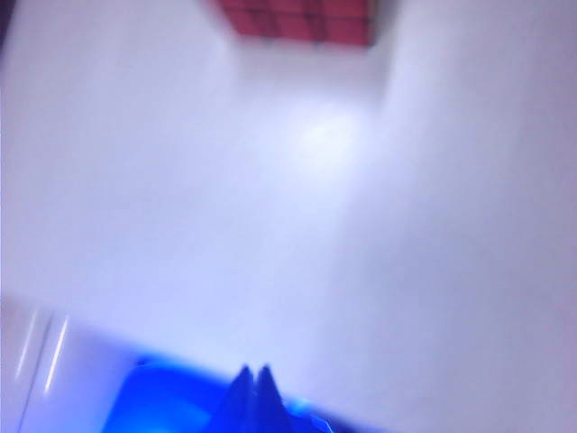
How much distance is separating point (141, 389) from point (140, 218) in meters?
0.071

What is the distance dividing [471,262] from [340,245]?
4.8 cm

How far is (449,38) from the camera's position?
0.158 metres

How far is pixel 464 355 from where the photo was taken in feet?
0.487

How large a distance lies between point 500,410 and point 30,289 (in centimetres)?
19.5

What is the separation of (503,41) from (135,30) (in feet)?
0.499

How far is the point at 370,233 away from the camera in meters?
0.158

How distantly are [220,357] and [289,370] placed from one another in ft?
0.093

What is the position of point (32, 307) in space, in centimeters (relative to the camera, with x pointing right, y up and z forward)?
(-11.7, -4.1, 18.4)

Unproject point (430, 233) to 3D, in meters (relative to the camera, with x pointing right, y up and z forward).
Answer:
(0.051, -0.007, 0.154)

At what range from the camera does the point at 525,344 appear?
14.5 cm

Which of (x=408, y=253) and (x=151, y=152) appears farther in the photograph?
(x=151, y=152)

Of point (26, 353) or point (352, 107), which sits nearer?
point (352, 107)

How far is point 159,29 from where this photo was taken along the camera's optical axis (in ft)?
0.591

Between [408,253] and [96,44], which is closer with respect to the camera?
[408,253]

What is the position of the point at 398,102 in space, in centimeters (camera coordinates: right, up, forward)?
(4.1, 4.4, 16.0)

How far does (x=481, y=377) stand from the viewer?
0.147m

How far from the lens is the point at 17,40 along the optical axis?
0.633ft

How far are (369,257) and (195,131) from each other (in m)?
0.089

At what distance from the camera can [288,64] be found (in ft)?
0.554

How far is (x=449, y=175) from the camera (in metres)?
0.154
